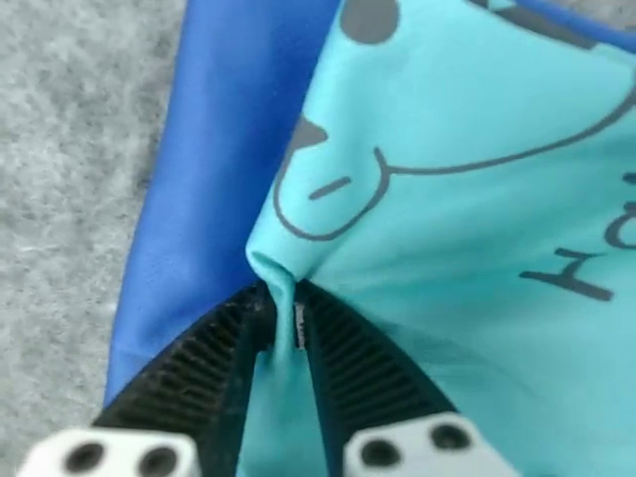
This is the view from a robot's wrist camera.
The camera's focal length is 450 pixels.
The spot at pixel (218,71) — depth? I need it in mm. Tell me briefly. I'd say 101 mm.
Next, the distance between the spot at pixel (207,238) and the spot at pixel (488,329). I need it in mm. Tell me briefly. Roughly 82 mm in a straight line.
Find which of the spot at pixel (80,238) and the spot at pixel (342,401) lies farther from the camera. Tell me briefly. The spot at pixel (80,238), it's more distant.
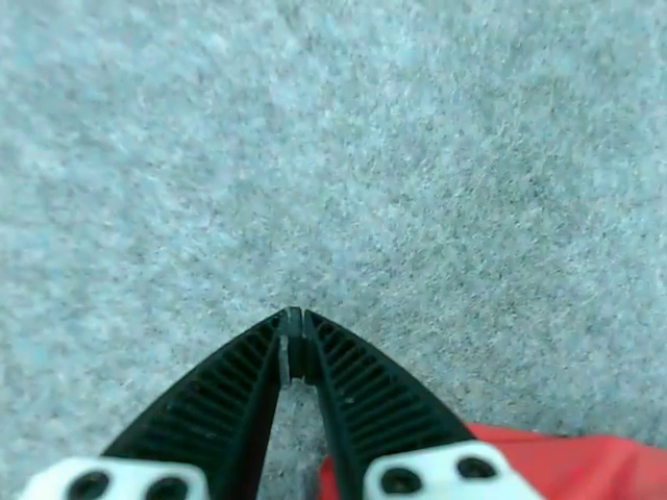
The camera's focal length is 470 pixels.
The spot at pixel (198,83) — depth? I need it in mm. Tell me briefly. I'd say 118 mm.
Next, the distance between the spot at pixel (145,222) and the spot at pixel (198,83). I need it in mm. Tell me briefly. Roughly 37 mm in a straight line.
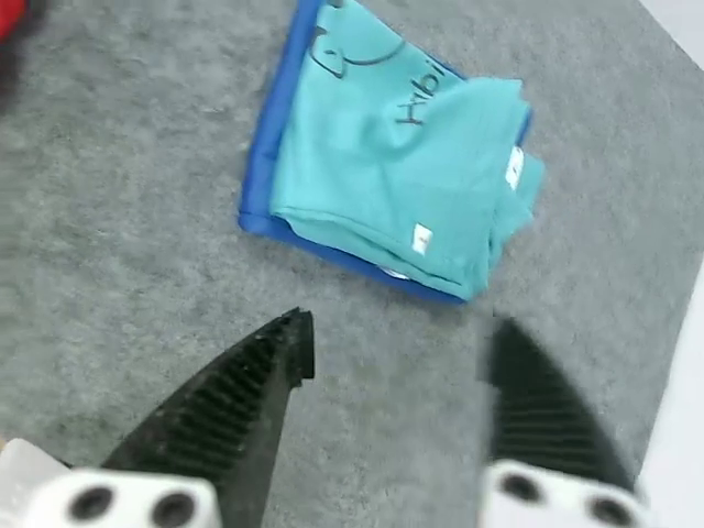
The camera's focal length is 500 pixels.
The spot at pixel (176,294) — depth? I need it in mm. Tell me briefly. I'd say 287 mm.
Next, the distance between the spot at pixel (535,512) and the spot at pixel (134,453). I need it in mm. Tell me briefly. Roughly 63 mm in a straight line.
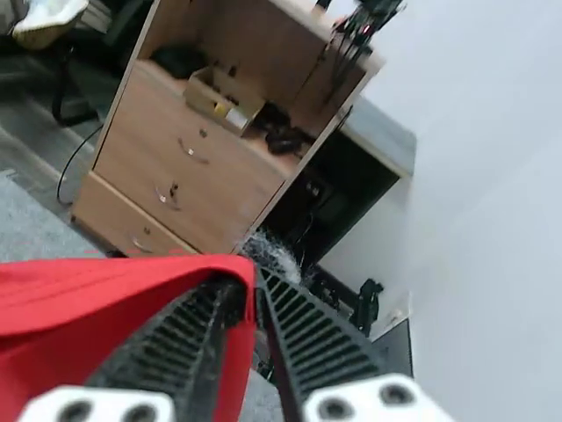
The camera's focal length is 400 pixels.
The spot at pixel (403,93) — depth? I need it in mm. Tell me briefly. I'd say 1388 mm.
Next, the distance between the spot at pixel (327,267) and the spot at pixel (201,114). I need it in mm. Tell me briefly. Roughly 848 mm in a straight line.
